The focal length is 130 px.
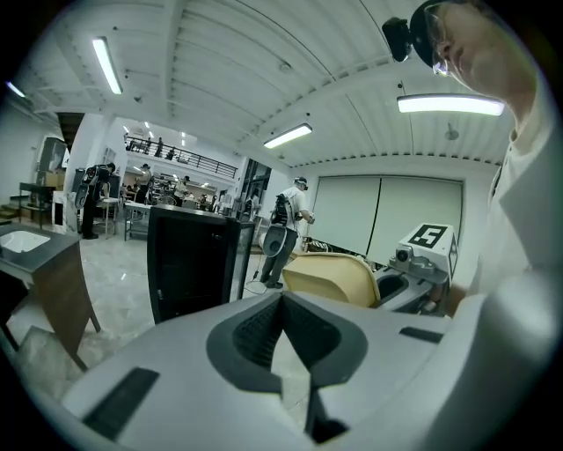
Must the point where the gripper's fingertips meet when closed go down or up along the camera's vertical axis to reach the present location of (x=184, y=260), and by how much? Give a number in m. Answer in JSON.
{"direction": "down", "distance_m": 0.129}

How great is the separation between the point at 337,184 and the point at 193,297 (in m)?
3.574

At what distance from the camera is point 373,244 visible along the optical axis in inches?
99.73

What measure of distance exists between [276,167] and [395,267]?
4.260 metres

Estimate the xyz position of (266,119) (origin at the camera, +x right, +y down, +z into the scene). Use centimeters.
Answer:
(-29.2, -202.0, 213.2)

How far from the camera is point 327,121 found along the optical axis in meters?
1.858

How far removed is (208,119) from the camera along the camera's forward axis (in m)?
2.164

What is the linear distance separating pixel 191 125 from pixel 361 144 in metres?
3.781

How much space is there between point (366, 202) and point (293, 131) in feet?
7.092

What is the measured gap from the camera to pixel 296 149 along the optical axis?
304.7cm

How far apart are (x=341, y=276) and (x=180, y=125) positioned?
4.021 metres

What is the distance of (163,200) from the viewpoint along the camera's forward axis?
3.536 m

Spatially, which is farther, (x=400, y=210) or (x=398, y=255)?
(x=400, y=210)

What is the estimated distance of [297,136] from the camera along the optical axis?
6.594 ft

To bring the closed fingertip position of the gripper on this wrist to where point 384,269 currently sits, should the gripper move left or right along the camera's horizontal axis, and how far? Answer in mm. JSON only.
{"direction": "right", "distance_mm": 162}

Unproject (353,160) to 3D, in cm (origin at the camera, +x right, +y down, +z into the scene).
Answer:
(173.4, -156.6, 280.8)

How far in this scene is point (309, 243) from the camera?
3234 millimetres

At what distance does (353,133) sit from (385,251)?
240.9 cm

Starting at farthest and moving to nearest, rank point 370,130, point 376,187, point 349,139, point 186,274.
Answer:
1. point 376,187
2. point 349,139
3. point 370,130
4. point 186,274

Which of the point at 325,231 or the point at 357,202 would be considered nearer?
the point at 357,202

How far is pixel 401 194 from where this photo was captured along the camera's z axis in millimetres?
2184

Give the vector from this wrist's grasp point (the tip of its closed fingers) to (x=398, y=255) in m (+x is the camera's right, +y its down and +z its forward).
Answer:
(0.177, -0.005, 0.057)

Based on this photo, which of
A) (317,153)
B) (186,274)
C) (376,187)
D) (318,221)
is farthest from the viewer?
(318,221)

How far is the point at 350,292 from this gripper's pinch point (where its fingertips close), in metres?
0.066

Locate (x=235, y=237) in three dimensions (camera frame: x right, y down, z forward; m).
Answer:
(-0.227, 0.059, 0.635)

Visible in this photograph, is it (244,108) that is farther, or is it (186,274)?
(244,108)

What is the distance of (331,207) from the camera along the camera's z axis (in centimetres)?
331.0
